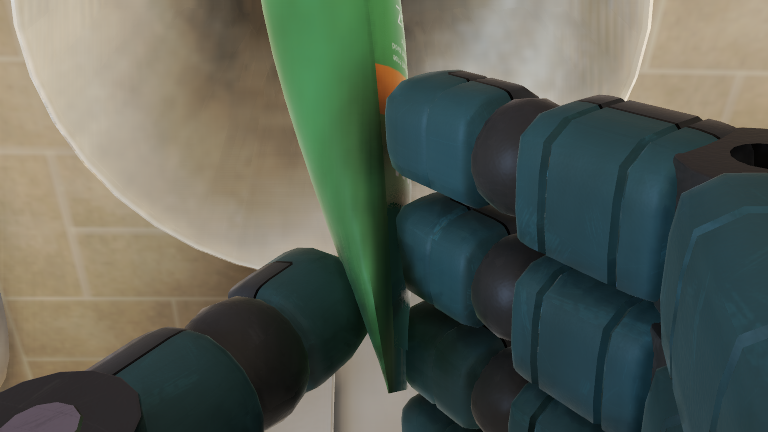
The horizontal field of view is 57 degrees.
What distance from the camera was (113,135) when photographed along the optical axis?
285mm

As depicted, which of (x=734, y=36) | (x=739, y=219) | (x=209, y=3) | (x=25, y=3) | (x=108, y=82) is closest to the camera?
(x=739, y=219)

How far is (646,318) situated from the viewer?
4.42 inches

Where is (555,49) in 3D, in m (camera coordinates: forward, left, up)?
(0.316, -0.077, 0.074)

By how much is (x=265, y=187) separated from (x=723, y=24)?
1.243 feet

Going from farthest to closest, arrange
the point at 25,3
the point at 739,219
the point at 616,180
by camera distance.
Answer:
the point at 25,3, the point at 616,180, the point at 739,219

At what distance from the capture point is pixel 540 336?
0.415 ft

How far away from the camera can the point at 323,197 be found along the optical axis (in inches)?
6.45

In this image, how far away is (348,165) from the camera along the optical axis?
0.515 ft

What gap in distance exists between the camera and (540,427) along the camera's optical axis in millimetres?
136

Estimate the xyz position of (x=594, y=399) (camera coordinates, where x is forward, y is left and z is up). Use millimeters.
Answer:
(120, -36, -31)

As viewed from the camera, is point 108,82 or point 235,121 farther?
point 235,121

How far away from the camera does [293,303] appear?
149 millimetres

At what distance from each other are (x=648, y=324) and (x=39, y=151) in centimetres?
55.0

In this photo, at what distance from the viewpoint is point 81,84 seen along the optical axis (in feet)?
0.894

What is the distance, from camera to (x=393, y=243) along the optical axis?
0.156 m

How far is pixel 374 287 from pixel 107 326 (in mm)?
584

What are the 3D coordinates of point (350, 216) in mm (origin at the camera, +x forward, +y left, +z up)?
(154, 7, 0)

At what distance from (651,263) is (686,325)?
24 millimetres

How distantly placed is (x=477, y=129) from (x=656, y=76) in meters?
0.464

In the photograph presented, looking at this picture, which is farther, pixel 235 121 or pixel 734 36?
pixel 734 36

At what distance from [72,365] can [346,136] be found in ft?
2.070

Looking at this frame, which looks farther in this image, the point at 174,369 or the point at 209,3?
the point at 209,3
